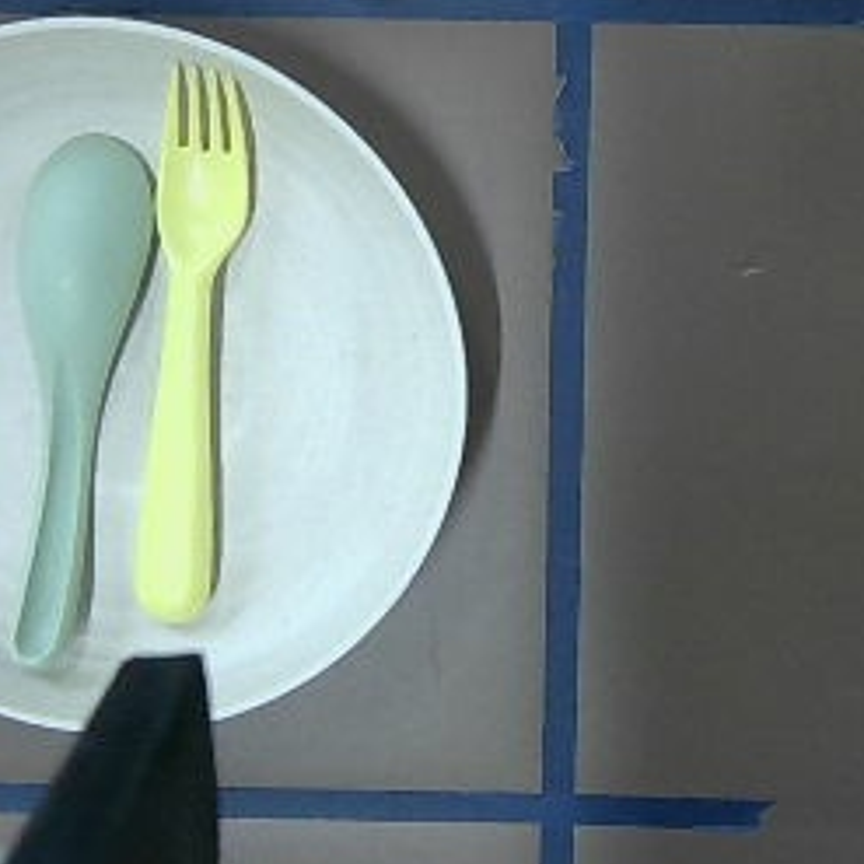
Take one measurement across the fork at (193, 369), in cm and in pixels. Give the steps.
Physical size: about 15.6 cm
Opposite edges: (178, 621), (212, 70)
Apparent size = sqrt((212 - 178)^2 + (621 - 70)^2) = 552 px
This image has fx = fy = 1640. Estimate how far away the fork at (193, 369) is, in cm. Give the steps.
Depth = focal length * physical size / apparent size = 1640 * 15.6 / 552 = 46.3 cm
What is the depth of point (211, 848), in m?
0.145
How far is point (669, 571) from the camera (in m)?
0.476
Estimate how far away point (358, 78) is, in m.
0.454
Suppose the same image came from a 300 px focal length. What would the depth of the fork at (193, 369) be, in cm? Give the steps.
Depth = focal length * physical size / apparent size = 300 * 15.6 / 552 = 8.5 cm
